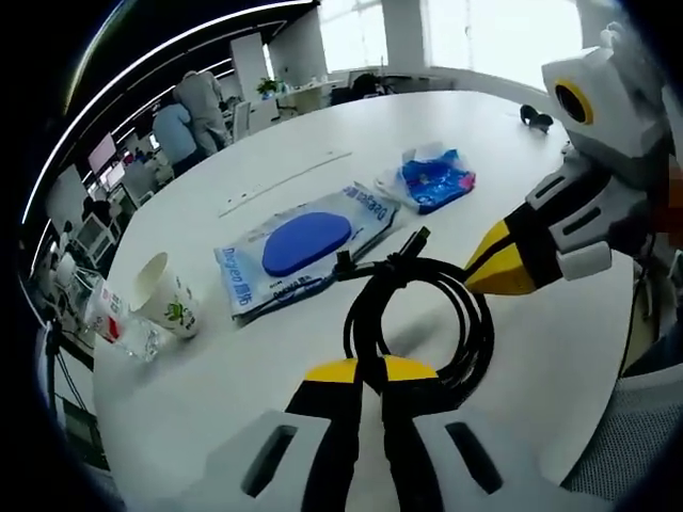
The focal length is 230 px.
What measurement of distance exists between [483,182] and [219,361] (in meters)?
0.43

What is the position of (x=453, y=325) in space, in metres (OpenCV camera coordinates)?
(0.077, 0.054, 0.179)

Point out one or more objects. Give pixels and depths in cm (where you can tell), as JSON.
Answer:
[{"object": "black coiled cable", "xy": [418, 320]}, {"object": "crumpled bright blue soft packet", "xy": [435, 177], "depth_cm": 30.5}, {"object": "red label", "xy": [112, 332]}, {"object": "round white table", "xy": [268, 353], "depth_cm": 18.0}]

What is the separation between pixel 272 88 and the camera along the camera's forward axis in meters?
2.31

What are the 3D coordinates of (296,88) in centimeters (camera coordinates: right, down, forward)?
(-99.9, -258.6, 249.3)

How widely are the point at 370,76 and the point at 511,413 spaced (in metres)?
2.69

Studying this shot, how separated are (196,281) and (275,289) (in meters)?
0.15

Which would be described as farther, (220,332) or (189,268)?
(189,268)

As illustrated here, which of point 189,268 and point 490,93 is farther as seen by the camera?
point 490,93

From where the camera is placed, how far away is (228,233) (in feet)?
1.00

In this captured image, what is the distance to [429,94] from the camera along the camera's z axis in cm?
93.6

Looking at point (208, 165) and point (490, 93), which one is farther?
point (490, 93)

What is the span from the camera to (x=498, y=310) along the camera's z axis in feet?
0.59

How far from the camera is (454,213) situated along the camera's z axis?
0.27 meters

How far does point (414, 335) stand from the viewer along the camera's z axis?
179mm

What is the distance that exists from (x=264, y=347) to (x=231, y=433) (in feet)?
0.31

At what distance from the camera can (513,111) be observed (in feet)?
2.47

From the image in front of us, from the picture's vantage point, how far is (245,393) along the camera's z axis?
156mm
